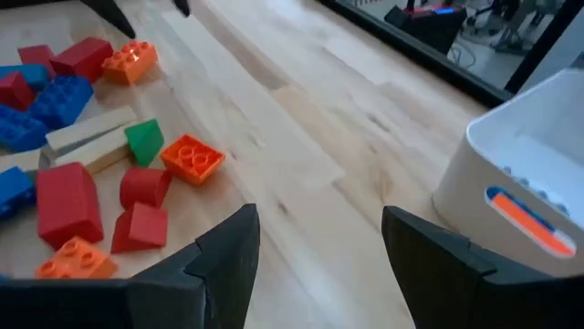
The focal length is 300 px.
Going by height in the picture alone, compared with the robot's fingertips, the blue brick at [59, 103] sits higher.
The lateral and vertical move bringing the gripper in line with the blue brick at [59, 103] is 0.247 metres left and 0.011 metres up.
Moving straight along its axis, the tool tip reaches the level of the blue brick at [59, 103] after 0.201 metres.
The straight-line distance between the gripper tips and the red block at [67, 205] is 0.200 metres.
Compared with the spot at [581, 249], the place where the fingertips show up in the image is higher.
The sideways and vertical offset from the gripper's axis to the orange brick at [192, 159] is 0.103 metres left and 0.030 metres down.
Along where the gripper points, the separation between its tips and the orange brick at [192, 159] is 0.150 metres.
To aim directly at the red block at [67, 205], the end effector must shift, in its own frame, down.
